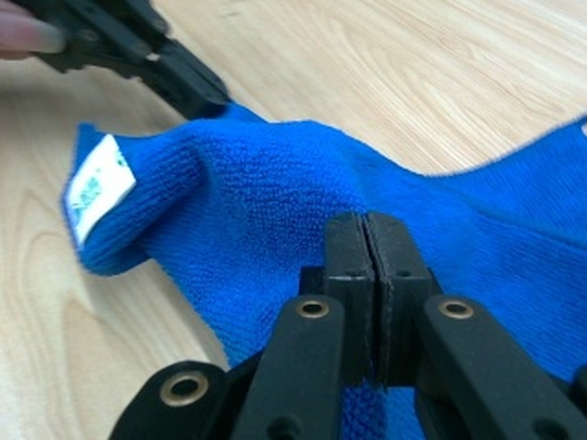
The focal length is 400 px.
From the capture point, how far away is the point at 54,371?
152mm

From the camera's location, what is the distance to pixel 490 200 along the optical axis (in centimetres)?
18.6

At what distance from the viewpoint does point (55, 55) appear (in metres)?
0.196

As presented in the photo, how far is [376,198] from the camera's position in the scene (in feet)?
0.573

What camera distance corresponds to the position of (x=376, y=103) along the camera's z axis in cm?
24.4

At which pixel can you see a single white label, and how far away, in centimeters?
(96,184), 15.0 centimeters

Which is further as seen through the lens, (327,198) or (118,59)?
(118,59)

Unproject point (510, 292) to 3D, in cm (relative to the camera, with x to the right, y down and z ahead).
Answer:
(8.9, 3.0, 15.6)

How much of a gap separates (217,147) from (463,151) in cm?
14.2

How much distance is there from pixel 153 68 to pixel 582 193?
21.8 centimetres

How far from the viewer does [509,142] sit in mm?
219

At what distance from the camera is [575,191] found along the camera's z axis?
7.31 inches

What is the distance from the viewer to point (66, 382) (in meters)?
0.149

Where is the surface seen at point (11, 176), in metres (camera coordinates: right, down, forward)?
(-0.142, -0.022, 0.214)

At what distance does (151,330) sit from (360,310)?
0.357 feet

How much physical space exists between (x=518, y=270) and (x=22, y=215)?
226 millimetres

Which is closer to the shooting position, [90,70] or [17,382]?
[17,382]

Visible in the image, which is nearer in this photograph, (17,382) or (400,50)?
(17,382)
